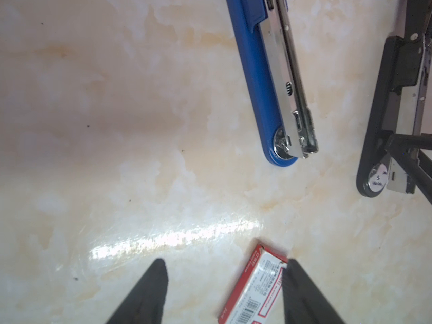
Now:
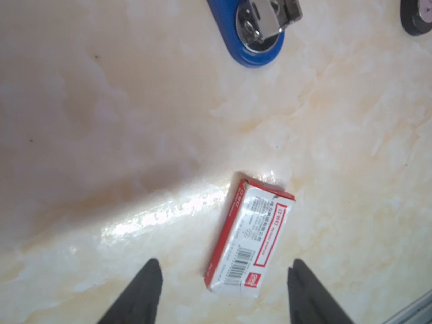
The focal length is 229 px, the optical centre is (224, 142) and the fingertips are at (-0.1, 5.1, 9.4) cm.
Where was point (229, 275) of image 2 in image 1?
[238, 320]
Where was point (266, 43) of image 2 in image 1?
[291, 156]
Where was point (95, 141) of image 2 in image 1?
[167, 205]
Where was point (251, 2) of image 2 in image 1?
[287, 133]
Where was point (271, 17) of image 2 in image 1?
[299, 149]
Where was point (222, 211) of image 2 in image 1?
[240, 266]
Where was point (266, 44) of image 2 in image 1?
[291, 156]
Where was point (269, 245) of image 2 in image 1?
[271, 299]
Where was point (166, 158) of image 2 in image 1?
[210, 222]
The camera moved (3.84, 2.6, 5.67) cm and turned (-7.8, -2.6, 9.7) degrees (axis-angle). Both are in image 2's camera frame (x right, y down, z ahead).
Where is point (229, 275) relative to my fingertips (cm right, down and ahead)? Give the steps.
Match in image 1: (238, 320)
Lens distortion: small
Corrected for the turn = (238, 320) rotated by (7.8, 2.6, -9.7) degrees = (272, 270)
Shift in x = 272 − 229 = 43 px
Pixels from centre = 272 − 224 = 48 px
Depth = (focal length × move right − pixels from centre × move ahead) ÷ shift = (229 × 3.84 − 48 × 5.67) ÷ 43 = (879.36 − 272.16) ÷ 43 = 607.2 ÷ 43 = 14.1 cm
Right of the camera ≈ 0.4 cm
Down from the camera ≈ 7.7 cm
Offset = (right, down, depth) − fingertips = (0.4, 7.7, 14.1) − (-0.1, 5.1, 9.4) = (0.5, 2.6, 4.7) cm
Would the fingertips close on that exact spot? no
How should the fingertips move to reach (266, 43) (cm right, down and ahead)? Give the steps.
Match in image 1: (291, 156)
Lens distortion: small, but non-square pixels can throw off triangulation
Depth by eye ≈ 12.9 cm
Right of the camera ≈ 2.4 cm
Down from the camera ≈ -5.2 cm
Offset = (right, down, depth) − fingertips = (2.4, -5.2, 12.9) − (-0.1, 5.1, 9.4) = (2.5, -10.3, 3.5) cm
Would the fingertips close on that exact spot? no
